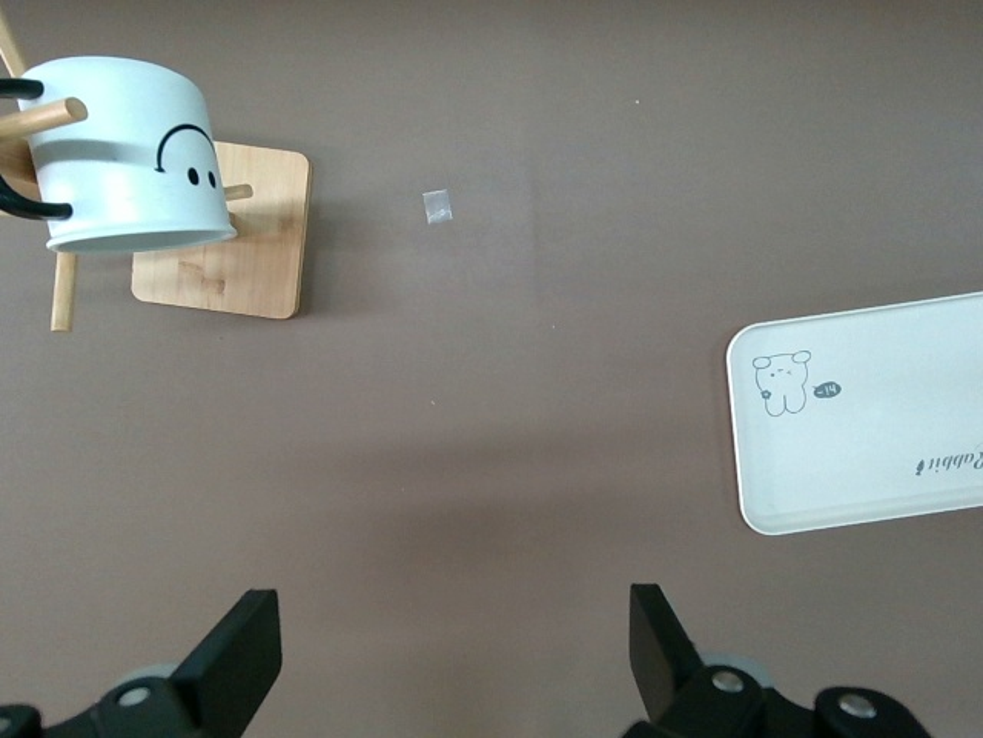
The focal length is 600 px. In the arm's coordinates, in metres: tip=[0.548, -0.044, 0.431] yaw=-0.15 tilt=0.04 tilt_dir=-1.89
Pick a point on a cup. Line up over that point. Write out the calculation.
Cup: at (128, 176)
Where the gripper would land: (489, 382)
Error right in the image ≈ -0.173 m
Error up in the image ≈ 0.148 m
Image right, in the arm's axes = (cos(yaw), sin(yaw)) = (cos(-0.15), sin(-0.15)) = (0.989, -0.149)
Image up, in the arm's axes = (-sin(yaw), cos(yaw)) = (0.149, 0.989)
Move = error right * image right + error up * image up = -0.173 * (0.989, -0.149) + 0.148 * (0.149, 0.989) = (-0.149, 0.172) m
Goal = tip + move = (0.548, -0.044) + (-0.149, 0.172) = (0.399, 0.128) m
Distance to move = sqrt((-0.149)^2 + 0.172^2) = 0.228 m
Lined up already (within 0.02 m)? 0.228 >= 0.02, so no
